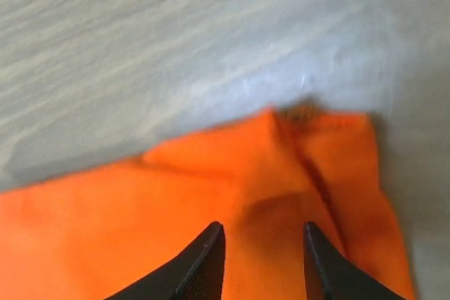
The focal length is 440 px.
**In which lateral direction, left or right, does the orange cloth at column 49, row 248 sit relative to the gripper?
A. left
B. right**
A.

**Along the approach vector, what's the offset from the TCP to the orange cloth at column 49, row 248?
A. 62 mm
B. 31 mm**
B.

